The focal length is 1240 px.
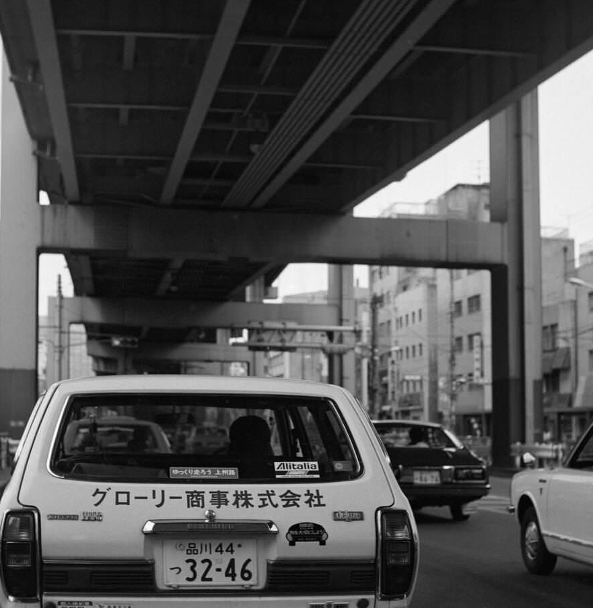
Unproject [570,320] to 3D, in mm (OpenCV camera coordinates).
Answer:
(16153, 952, 73212)

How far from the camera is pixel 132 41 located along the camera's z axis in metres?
22.4

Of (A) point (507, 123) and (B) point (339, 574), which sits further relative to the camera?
(A) point (507, 123)

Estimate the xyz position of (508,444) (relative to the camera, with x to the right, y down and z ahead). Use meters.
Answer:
(6.33, 4.18, 37.12)

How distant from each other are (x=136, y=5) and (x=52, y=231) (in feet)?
55.4

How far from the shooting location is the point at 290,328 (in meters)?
61.4

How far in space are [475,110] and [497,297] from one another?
1345 centimetres

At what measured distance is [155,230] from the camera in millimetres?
36491

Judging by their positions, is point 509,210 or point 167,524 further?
point 509,210

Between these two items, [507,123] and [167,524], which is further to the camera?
[507,123]

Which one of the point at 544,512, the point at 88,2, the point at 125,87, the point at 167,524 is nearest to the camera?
the point at 167,524

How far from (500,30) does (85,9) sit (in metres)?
7.05

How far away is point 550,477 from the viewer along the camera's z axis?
35.0ft

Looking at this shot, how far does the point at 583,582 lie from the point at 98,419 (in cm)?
622

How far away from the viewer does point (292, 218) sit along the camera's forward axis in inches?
1447

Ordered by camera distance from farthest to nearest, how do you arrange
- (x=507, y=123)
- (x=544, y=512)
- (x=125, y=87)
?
(x=507, y=123)
(x=125, y=87)
(x=544, y=512)

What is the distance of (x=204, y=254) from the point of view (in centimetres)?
3680

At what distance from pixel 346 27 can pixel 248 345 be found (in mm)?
47765

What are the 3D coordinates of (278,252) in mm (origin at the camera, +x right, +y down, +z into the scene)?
(-513, -1501, 36490)

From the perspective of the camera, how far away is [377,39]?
20062 mm

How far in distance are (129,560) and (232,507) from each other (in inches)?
18.9

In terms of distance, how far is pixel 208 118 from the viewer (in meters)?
28.5

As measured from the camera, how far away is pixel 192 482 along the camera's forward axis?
5.40 metres
